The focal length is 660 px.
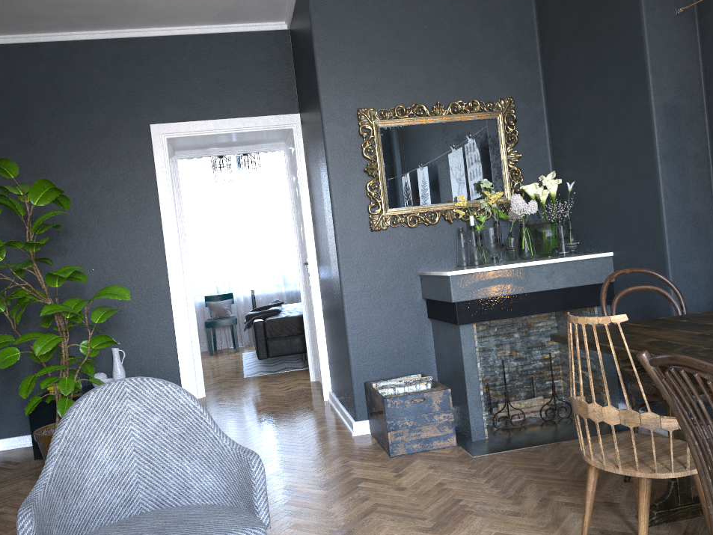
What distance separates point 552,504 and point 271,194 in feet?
24.9

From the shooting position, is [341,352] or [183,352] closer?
[341,352]

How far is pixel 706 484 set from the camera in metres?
1.56

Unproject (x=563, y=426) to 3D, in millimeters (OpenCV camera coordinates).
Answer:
(1195, 915, 3816)

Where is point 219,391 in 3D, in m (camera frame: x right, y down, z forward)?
(-1.28, 1.16, 6.20)

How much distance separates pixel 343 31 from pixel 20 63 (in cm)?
249

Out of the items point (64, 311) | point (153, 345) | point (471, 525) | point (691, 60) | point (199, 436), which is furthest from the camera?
point (153, 345)

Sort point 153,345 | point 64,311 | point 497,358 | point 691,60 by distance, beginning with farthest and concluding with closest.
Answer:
point 153,345 > point 497,358 > point 64,311 > point 691,60

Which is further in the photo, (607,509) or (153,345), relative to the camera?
(153,345)

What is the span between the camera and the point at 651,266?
348cm

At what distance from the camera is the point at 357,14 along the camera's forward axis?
4.18 metres

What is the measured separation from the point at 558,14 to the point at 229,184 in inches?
248

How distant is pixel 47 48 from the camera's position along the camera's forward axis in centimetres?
492

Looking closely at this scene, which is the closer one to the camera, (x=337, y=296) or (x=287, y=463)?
(x=287, y=463)

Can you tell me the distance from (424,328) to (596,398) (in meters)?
1.11

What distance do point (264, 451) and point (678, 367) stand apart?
2988 millimetres

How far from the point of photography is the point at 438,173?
4246 mm

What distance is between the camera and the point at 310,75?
4378 millimetres

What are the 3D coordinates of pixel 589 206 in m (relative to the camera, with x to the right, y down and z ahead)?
(1.41, -0.37, 4.01)

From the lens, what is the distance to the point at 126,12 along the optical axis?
15.4ft

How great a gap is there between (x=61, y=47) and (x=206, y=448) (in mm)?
4019

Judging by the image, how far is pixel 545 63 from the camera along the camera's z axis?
4335 mm

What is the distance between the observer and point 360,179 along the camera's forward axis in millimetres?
4178
